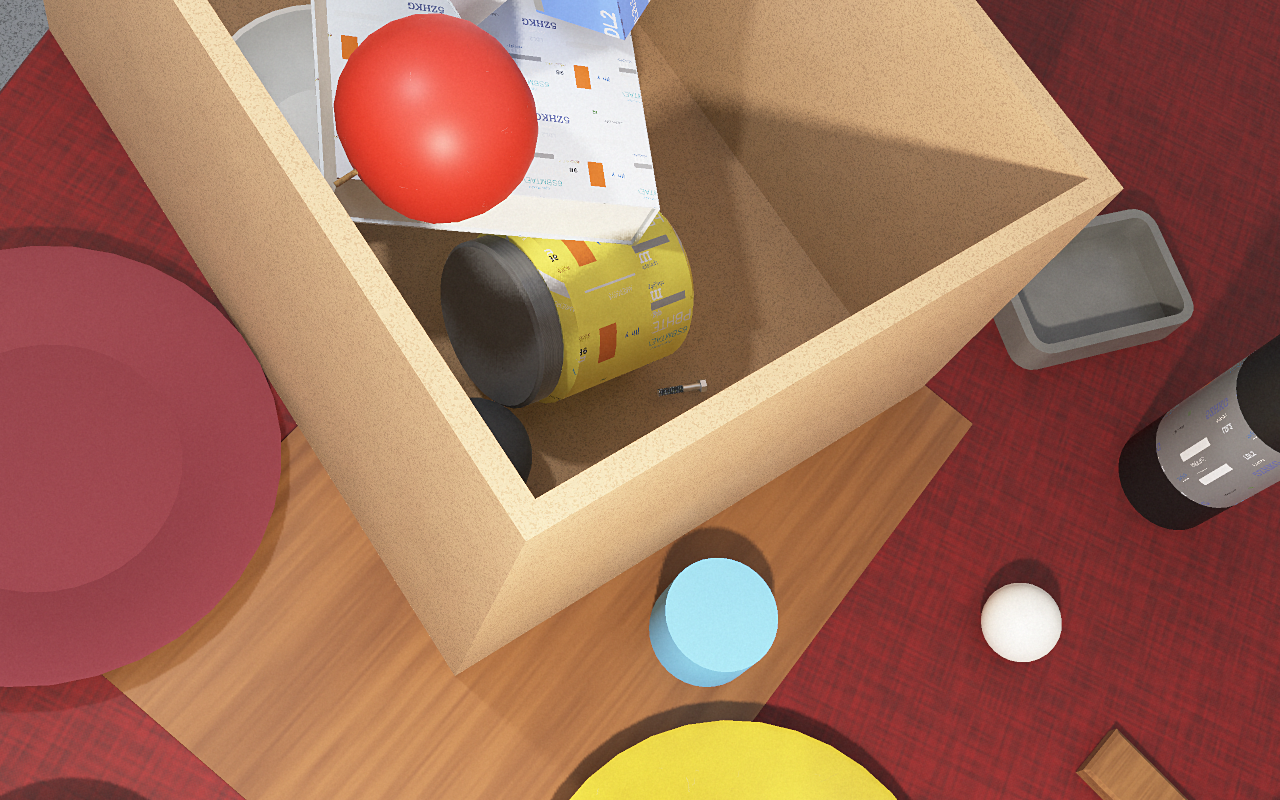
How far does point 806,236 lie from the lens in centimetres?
84.9

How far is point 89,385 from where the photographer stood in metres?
0.74

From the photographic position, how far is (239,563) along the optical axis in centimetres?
71.0

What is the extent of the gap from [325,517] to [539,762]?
155 mm

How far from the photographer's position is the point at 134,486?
2.385 ft

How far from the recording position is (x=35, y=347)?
0.74 metres

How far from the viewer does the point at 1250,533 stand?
85.9 centimetres

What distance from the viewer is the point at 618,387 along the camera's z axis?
802mm

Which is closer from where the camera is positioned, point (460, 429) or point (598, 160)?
point (460, 429)

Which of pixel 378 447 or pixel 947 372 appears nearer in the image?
pixel 378 447

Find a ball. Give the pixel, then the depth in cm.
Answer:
(1021, 622), 76.6 cm

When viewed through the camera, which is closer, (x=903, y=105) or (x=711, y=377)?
(x=903, y=105)

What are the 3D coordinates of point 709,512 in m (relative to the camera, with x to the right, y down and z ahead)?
(0.034, 0.056, 0.766)

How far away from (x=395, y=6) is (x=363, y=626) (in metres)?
0.29

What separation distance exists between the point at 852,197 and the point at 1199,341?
0.25m

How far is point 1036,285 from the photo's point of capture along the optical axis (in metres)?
0.89

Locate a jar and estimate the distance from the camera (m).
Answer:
(564,310), 0.704 m

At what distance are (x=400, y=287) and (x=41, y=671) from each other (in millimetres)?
254

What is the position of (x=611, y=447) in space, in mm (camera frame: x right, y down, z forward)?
(-14, 24, 789)
